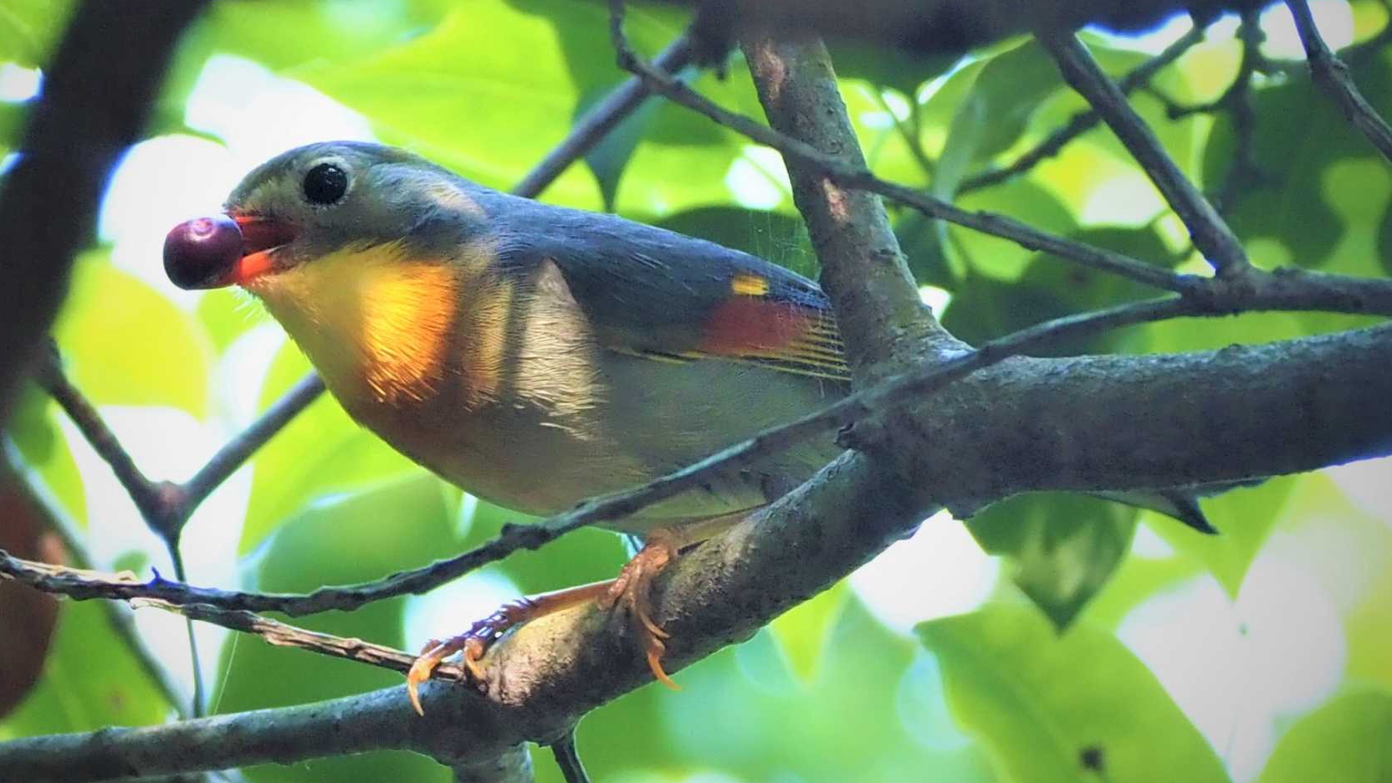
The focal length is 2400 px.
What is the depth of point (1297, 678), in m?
0.39
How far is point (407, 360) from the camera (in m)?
0.36
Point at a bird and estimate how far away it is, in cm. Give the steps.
Pixel: (533, 355)
Edge pixels: (198, 217), (1209, 525)
Span in pixels = √((1209 − 198)² + (525 − 217)²) = 1057 px
True span ≈ 15.8 cm
Depth = focal length × true span ÷ span in pixels = 2400 × 15.8 ÷ 1057 = 35.9 cm
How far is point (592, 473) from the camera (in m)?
0.36
